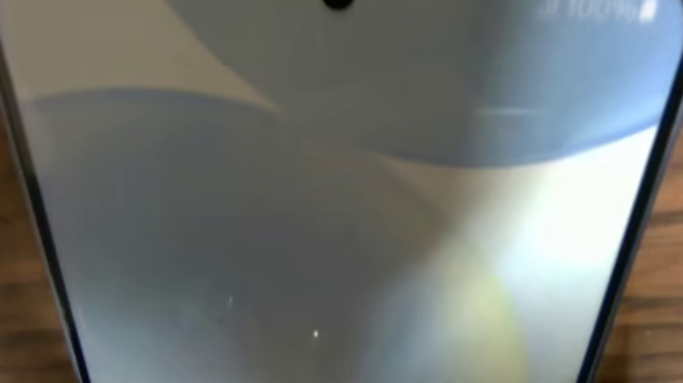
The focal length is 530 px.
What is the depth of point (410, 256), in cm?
6.9
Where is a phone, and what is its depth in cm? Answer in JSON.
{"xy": [341, 146], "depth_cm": 6.3}
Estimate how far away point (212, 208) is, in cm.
6.7
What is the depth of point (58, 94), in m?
0.060
